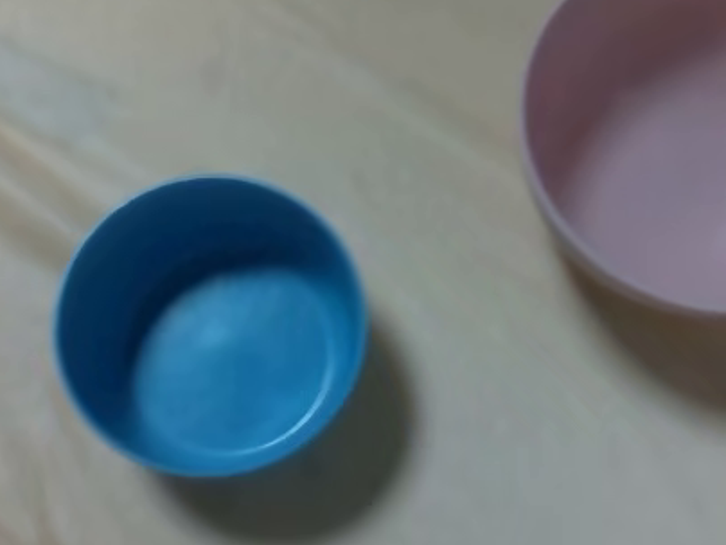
Q: Tell me how far into the scene the pink bowl at (723, 125) sits, measured from the camera. Answer in meters. No need to be exact. Answer in JSON.
A: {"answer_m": 0.47}
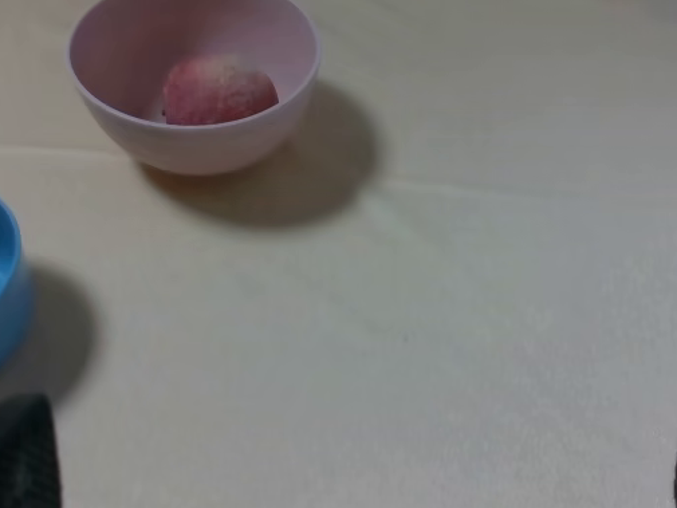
Q: Tell me how far into the scene the fruit at (219, 91) sits, measured from the camera. Answer in meters. No need to be exact. Answer in JSON.
A: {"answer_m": 0.48}
